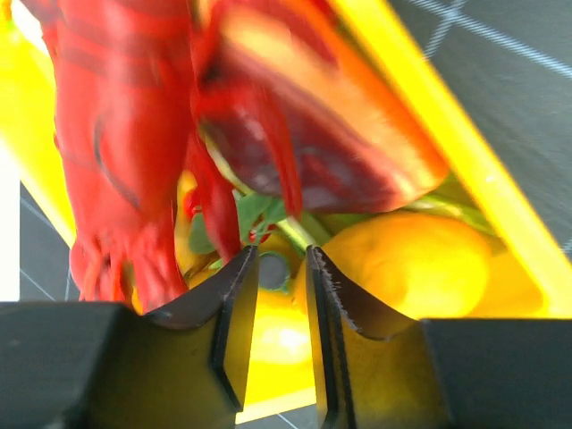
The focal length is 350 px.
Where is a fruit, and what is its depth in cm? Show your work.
Pixel: (424, 264)
Opposite edges: (358, 223), (481, 297)
Apparent size = sqrt((481 - 358)**2 + (297 - 223)**2) = 144 px
True size ~ 5.8 cm
Distance = focal length * true size / apparent size = 350 * 5.8 / 144 = 14.1 cm
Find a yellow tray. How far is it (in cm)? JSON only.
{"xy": [27, 82], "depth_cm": 26.5}
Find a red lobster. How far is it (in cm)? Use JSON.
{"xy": [131, 60], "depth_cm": 11.7}
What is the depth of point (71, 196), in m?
0.138
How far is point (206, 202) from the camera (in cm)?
15.3
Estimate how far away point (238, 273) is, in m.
0.110
